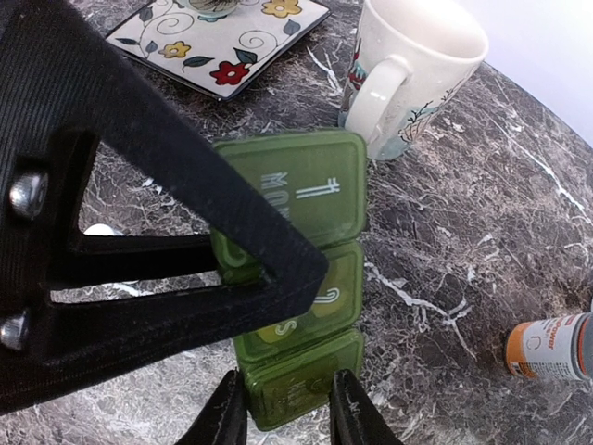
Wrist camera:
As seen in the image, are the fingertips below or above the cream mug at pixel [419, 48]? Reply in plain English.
In the image, the fingertips are below the cream mug at pixel [419, 48].
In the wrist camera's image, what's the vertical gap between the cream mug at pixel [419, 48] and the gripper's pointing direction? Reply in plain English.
The gripper's vertical error to the cream mug at pixel [419, 48], expressed in its own frame, is 11.1 centimetres up.
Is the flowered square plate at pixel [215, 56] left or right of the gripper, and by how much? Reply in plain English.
Seen from the wrist camera, the flowered square plate at pixel [215, 56] is offset from the fingertips by 7.9 centimetres left.
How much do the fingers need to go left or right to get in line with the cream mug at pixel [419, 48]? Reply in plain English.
Compared with the fingertips, the cream mug at pixel [419, 48] sits off to the side by 7.4 centimetres right.
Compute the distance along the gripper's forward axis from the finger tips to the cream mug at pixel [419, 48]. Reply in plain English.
The axial distance from the jaws to the cream mug at pixel [419, 48] is 11.9 centimetres.
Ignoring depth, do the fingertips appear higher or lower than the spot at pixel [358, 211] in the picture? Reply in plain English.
In the picture, the fingertips appear lower than the spot at pixel [358, 211].
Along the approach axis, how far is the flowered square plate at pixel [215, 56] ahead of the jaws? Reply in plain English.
Counting only the direction the gripper points, the flowered square plate at pixel [215, 56] is ahead of the jaw tips by 28.7 centimetres.
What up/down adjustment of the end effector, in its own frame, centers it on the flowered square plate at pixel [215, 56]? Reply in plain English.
The up/down offset of the flowered square plate at pixel [215, 56] from the tool axis, in the tool frame, is 11.8 centimetres up.
